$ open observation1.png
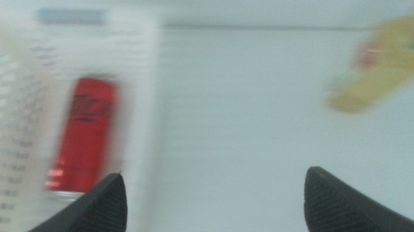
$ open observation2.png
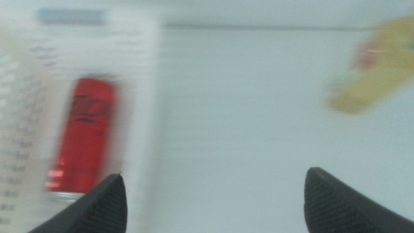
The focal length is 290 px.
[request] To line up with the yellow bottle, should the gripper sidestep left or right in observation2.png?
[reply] right
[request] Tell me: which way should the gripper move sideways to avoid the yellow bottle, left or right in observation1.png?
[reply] left
